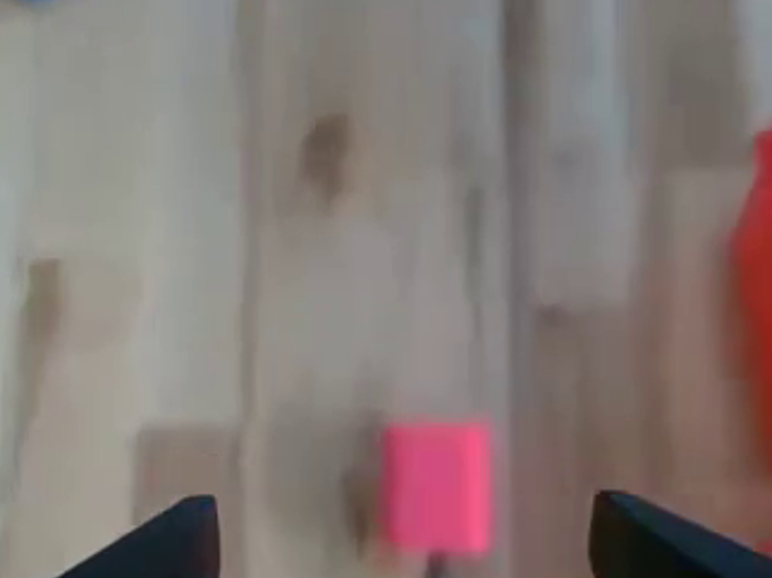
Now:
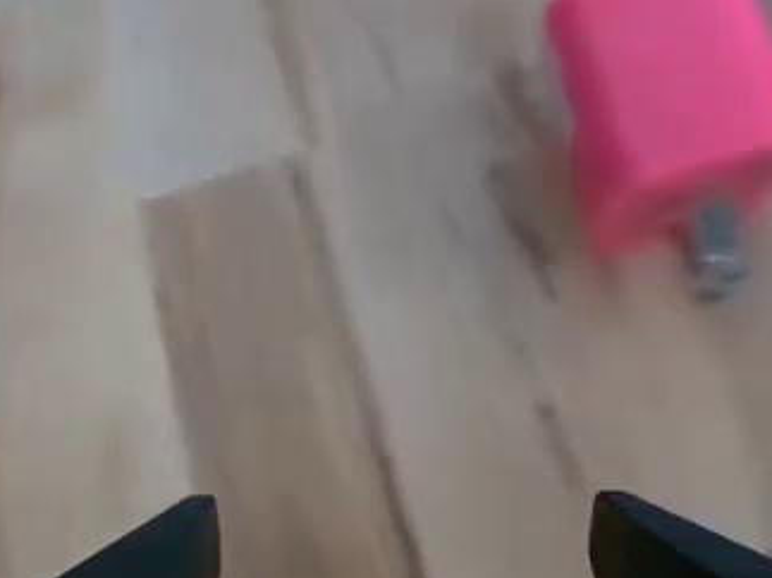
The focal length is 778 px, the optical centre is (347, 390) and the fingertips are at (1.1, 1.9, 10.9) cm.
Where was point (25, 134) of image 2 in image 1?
[71, 355]
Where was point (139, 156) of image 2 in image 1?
[143, 395]
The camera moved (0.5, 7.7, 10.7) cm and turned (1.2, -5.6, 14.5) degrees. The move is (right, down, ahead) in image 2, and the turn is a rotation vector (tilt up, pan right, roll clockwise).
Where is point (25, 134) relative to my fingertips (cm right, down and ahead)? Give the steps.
In image 1: (71, 355)
Lens distortion: small
Without the rotation = (71, 355) rotated by (-1.2, 5.6, -14.5) degrees = (155, 431)
Parallax in y = 431 − 134 = 297 px
Pixels from centre = 431 − 390 = 41 px
Depth = (focal length × move down − pixels from centre × move ahead) ÷ parallax = (778 × 7.7 − 41 × 10.7) ÷ 297 = (5990.6 − 438.7) ÷ 297 = 5551.9 ÷ 297 = 18.7 cm
Right of the camera = (x − centre x) × depth ÷ focal length = (25 − 347) × 18.7 ÷ 778 = -7.7 cm
Down from the camera = (y − centre y) × depth ÷ focal length = (134 − 390) × 18.7 ÷ 778 = -6.2 cm
Offset = (right, down, depth) − fingertips = (-7.7, -6.2, 18.7) − (1.1, 1.9, 10.9) = (-8.8, -8.1, 7.8) cm
Would the fingertips close on that exact spot? no
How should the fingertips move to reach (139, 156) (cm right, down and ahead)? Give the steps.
In image 1: (143, 395)
Lens distortion: small
Without the rotation = (143, 395) rotated by (-1.2, 5.6, -14.5) degrees = (231, 451)
Parallax in y = 451 − 156 = 295 px
Pixels from centre = 451 − 390 = 61 px
Depth = (focal length × move down − pixels from centre × move ahead) ÷ parallax = (778 × 7.7 − 61 × 10.7) ÷ 295 = (5990.6 − 652.7) ÷ 295 = 5337.9 ÷ 295 = 18.1 cm
Right of the camera = (x − centre x) × depth ÷ focal length = (139 − 347) × 18.1 ÷ 778 = -4.8 cm
Down from the camera = (y − centre y) × depth ÷ focal length = (156 − 390) × 18.1 ÷ 778 = -5.4 cm
Offset = (right, down, depth) − fingertips = (-4.8, -5.4, 18.1) − (1.1, 1.9, 10.9) = (-5.9, -7.3, 7.2) cm
Would the fingertips close on that exact spot? no
